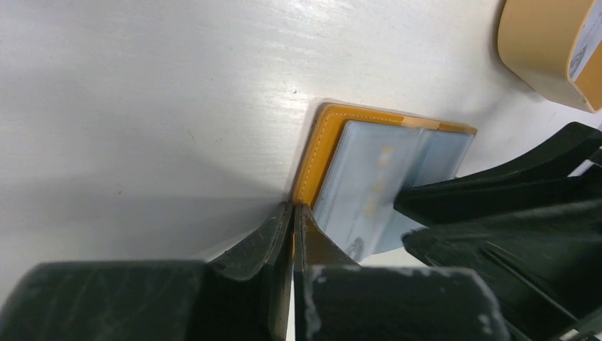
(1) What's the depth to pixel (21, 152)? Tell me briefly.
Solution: From the viewpoint of this photo, pixel (21, 152) is 80 mm away.
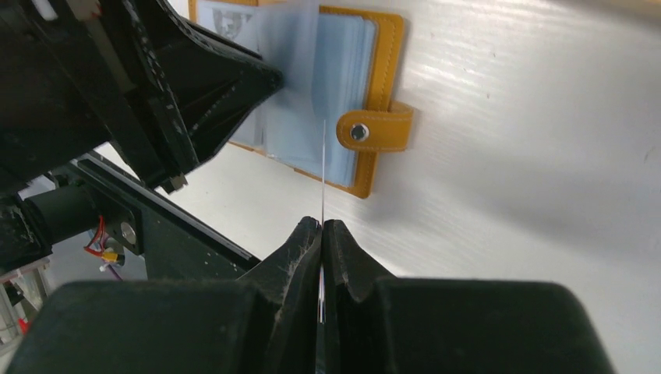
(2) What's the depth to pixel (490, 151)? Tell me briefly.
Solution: From the viewpoint of this photo, pixel (490, 151) is 166 mm away.
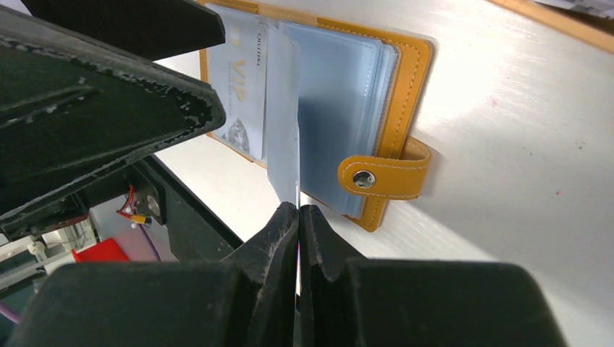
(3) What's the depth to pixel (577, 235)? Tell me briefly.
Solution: From the viewpoint of this photo, pixel (577, 235) is 115 mm away.
